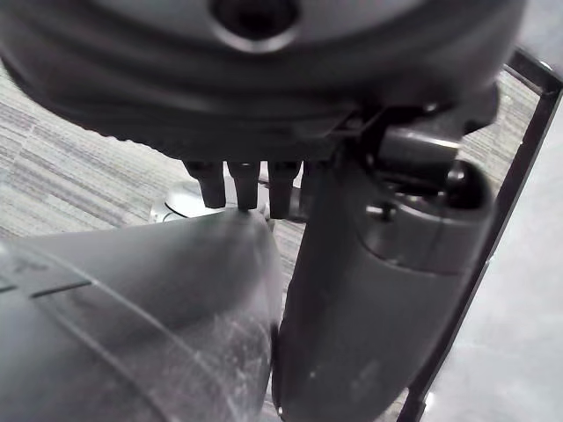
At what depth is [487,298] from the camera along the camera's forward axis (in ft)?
2.104

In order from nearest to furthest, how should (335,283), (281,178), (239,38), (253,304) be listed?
(239,38)
(335,283)
(253,304)
(281,178)

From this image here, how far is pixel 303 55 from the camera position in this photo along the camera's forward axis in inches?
1.69

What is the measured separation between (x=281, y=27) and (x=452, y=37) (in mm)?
25

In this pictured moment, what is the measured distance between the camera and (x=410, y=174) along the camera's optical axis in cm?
5.4

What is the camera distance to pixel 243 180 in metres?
0.137

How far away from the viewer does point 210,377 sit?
0.217 feet

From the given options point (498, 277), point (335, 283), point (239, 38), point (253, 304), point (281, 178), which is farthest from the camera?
point (498, 277)

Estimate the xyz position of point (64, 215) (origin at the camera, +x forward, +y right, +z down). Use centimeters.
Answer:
(56.9, -46.6, -1.1)

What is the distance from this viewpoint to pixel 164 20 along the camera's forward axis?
38mm

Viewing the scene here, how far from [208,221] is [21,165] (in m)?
0.686

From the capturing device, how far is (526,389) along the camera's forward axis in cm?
48.7

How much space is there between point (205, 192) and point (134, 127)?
0.085 metres

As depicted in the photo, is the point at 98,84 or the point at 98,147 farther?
the point at 98,147

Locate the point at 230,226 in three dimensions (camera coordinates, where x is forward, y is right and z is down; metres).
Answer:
(0.115, -0.022, 0.003)

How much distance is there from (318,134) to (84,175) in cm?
67.3

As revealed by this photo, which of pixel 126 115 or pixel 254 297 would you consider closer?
pixel 126 115

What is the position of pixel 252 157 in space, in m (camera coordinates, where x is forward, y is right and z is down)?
(0.081, -0.009, -0.019)

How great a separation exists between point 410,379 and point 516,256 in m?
0.748

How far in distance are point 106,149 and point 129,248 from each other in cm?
61.9

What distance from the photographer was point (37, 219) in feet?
1.844

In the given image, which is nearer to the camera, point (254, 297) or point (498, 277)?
point (254, 297)

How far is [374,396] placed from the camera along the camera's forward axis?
0.251 feet
